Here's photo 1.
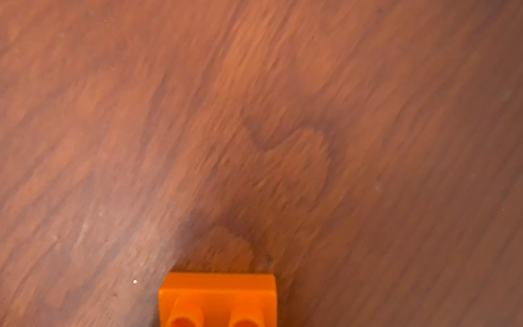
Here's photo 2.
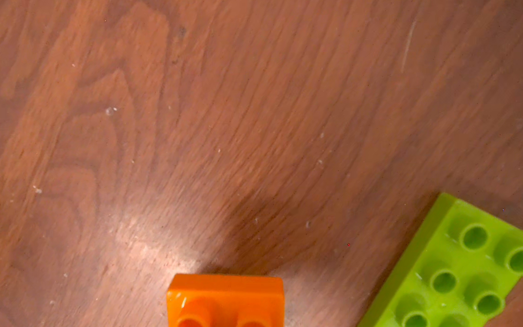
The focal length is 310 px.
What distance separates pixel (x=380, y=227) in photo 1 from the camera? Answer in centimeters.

9cm

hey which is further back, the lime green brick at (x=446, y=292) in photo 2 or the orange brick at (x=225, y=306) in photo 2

The lime green brick

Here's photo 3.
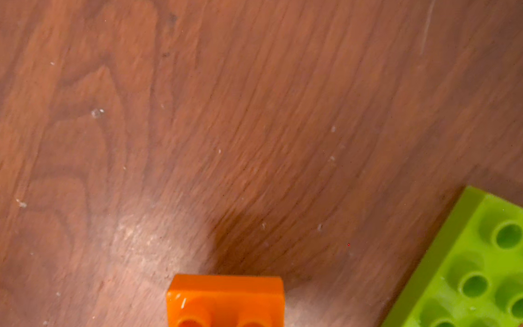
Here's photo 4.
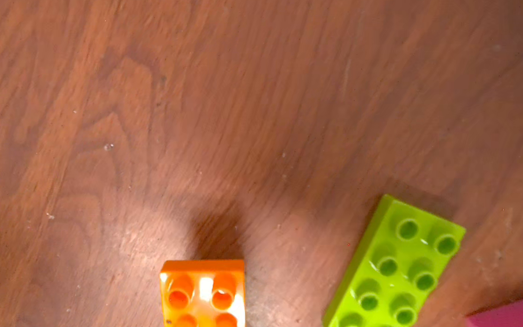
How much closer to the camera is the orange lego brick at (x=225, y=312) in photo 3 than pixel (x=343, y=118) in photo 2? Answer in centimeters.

3cm

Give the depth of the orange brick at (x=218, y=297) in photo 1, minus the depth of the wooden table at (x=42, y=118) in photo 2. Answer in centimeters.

-3cm

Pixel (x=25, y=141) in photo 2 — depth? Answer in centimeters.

11cm

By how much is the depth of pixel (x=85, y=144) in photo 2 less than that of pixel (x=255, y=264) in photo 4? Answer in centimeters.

3cm

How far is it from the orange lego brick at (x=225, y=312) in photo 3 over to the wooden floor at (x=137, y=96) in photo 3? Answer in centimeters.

7cm

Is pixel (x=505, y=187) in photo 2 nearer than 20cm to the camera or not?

Yes

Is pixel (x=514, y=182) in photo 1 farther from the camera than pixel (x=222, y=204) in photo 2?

No

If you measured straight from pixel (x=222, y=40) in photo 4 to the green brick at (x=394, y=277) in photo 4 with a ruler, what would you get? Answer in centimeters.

11cm

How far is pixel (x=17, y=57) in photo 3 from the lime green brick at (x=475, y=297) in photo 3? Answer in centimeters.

16cm

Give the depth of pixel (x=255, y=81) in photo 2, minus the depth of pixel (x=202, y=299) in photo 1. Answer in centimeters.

3cm

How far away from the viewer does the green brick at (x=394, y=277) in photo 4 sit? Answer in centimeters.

13cm

